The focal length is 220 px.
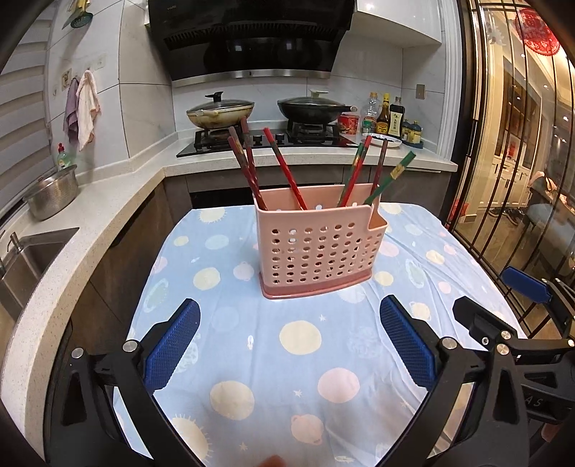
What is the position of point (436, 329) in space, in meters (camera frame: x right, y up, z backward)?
(0.223, -0.145, -0.254)

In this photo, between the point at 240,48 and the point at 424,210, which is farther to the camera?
the point at 240,48

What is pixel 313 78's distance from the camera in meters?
1.048

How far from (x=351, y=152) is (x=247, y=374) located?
804mm

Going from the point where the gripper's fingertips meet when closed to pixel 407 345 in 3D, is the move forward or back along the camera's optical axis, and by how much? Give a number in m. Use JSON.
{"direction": "back", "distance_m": 0.054}

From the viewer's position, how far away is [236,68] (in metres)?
0.908

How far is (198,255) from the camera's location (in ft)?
1.266

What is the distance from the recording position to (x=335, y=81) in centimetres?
106.7

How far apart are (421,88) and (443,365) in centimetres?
145.3

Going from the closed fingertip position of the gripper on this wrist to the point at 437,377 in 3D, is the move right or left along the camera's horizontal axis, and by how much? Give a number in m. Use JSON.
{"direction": "right", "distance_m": 0.051}

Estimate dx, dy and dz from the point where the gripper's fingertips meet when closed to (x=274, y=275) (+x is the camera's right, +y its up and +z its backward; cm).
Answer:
(-1.8, -2.3, -16.5)

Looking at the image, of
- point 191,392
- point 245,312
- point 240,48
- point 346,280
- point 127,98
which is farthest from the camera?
point 240,48

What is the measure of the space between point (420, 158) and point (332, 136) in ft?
1.369

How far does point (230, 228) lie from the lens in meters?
0.453

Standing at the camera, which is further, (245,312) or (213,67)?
(213,67)

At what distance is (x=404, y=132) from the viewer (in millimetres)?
1038

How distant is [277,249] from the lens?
27.1 centimetres

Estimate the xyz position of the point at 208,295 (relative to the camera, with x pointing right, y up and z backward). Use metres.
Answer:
(-0.120, -0.095, -0.312)

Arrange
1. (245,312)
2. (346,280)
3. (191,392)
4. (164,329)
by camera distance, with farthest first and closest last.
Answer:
(346,280)
(245,312)
(191,392)
(164,329)

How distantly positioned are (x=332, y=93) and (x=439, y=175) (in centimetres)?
76.5

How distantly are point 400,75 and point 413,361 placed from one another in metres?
1.628

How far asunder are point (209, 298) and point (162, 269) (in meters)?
0.121

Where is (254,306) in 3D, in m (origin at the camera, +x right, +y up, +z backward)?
(-0.047, -0.105, -0.302)

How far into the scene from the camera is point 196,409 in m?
0.172

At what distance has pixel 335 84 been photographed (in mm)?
1081

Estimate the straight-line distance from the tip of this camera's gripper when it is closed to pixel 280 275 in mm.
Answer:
165

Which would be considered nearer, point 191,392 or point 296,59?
point 191,392
